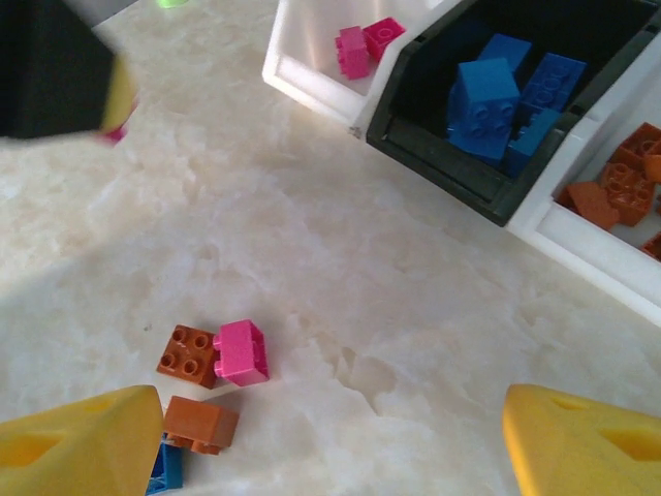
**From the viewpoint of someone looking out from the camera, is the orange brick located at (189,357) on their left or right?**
left

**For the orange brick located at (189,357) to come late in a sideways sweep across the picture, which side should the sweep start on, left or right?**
right

